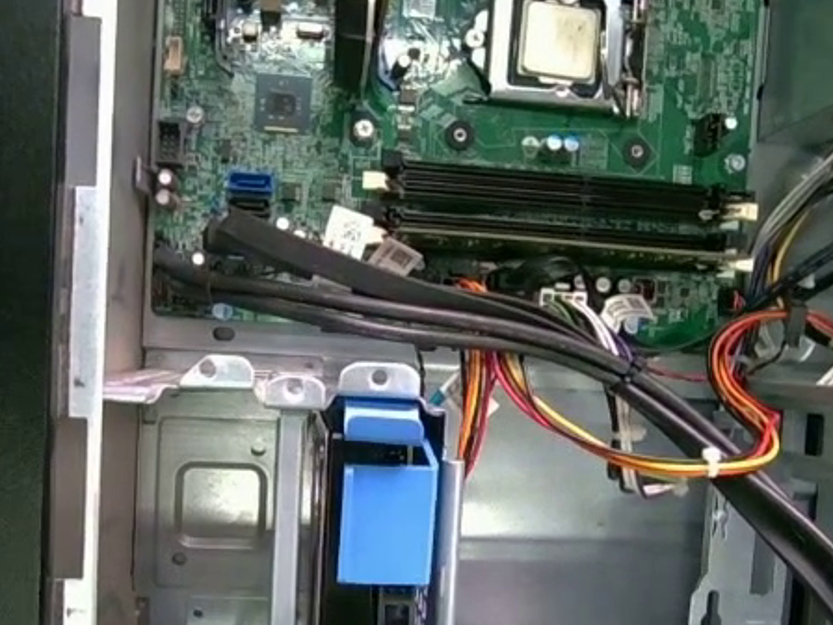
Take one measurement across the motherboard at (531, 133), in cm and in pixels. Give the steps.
True size ≈ 24.6 cm
Edges: (153, 120), (750, 142)
Apparent size = √((750 − 153)² + (142 − 120)²) = 597 px
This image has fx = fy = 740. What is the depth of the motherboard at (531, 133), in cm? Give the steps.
Depth = focal length × true size / apparent size = 740 × 24.6 / 597 = 30.5 cm
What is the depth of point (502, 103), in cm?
29.8
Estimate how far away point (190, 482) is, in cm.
31.0
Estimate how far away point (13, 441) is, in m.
0.136
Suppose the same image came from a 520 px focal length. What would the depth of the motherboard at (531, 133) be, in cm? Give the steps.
Depth = focal length × true size / apparent size = 520 × 24.6 / 597 = 21.4 cm
